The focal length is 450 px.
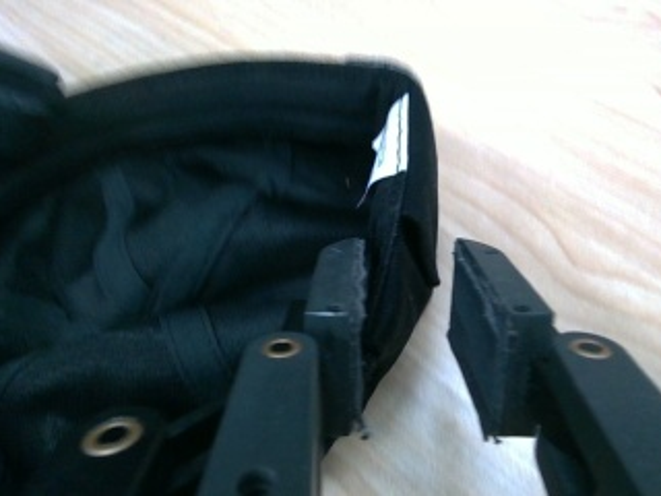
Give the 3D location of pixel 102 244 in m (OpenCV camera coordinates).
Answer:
(-0.095, -0.001, 0.196)

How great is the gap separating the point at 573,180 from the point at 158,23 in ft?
0.885

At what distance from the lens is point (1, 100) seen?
0.174 meters

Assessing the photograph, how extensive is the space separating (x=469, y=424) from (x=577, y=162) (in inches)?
4.78

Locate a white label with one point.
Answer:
[387, 145]

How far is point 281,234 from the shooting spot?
17.5 centimetres

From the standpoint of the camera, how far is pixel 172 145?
21.2 cm

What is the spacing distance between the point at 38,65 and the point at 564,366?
245 mm

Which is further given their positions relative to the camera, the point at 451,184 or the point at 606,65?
the point at 606,65

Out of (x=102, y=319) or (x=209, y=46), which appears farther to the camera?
(x=209, y=46)

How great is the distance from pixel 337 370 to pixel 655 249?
0.150 metres

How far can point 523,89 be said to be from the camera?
213 mm

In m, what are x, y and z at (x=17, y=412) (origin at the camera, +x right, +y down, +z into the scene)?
(-0.087, 0.046, 0.133)

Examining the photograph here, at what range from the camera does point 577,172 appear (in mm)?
182

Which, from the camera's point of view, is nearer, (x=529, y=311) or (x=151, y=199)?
(x=529, y=311)

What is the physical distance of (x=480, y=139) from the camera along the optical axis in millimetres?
201

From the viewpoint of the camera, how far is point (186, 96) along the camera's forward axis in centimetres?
20.2

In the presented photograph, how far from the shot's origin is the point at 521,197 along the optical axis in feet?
0.591
